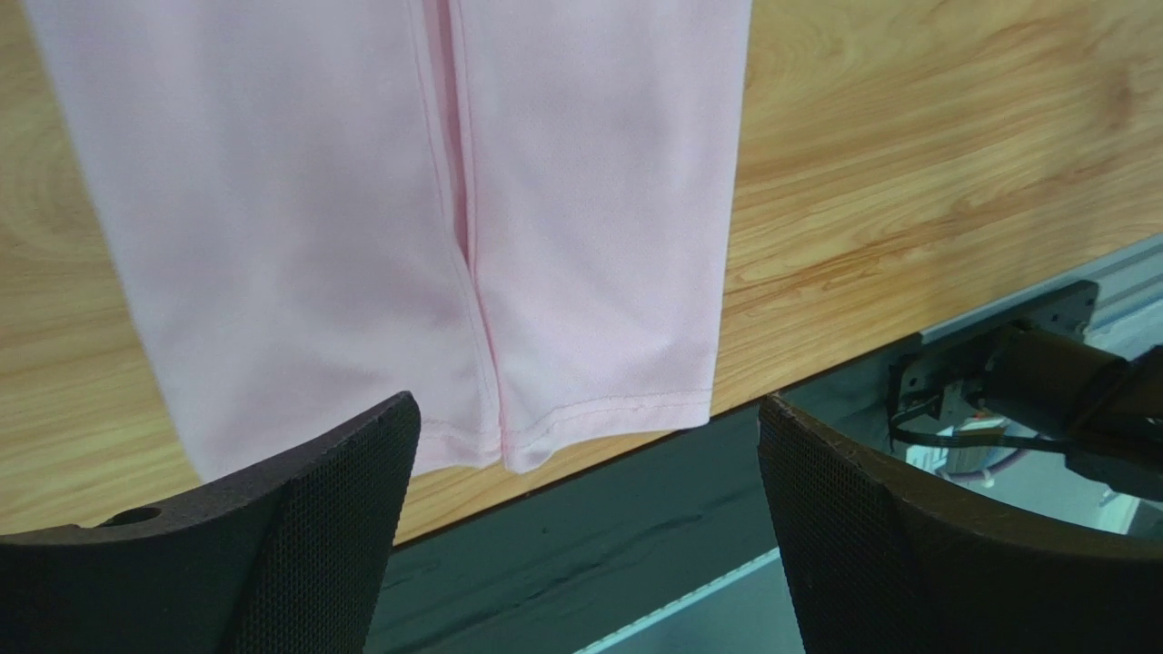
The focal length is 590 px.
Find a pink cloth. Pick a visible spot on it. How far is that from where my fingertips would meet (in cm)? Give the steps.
Where the fingertips would meet: at (586, 408), depth: about 14.9 cm
Pink cloth: at (410, 183), depth: about 20.6 cm
Forward = object depth - fingertip depth = 20.6 - 14.9 = 5.7 cm
Right of the fingertips: about -6.2 cm
Down from the fingertips: about -7.1 cm
Total distance = sqrt(forward^2 + right^2 + down^2) = sqrt(5.7^2 + (-6.2)^2 + (-7.1)^2) = 11.0 cm
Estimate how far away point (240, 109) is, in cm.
17.7
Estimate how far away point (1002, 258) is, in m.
0.38
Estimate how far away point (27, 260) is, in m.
0.17
